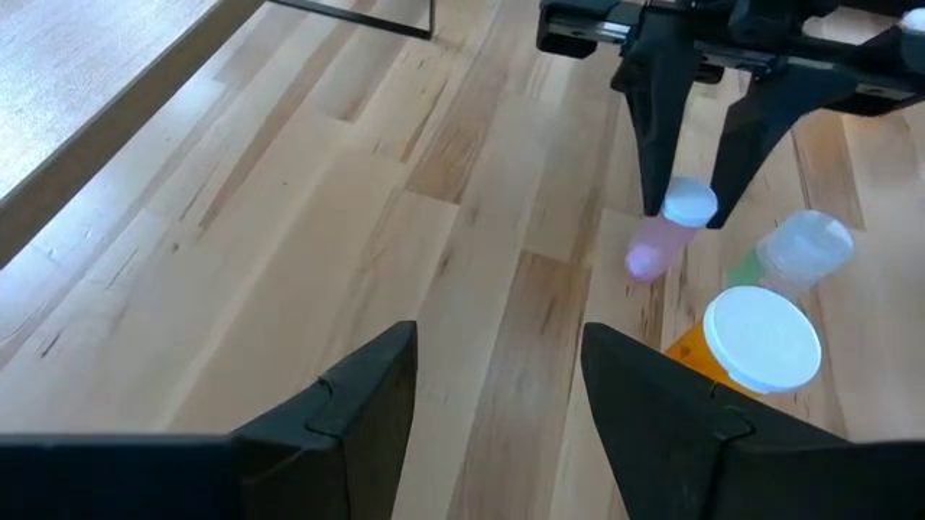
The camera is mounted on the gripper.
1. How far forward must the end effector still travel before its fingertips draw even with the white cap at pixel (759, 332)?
7.3 centimetres
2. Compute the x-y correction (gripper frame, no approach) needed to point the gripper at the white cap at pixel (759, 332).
right: 11.0 centimetres and down: 3.6 centimetres
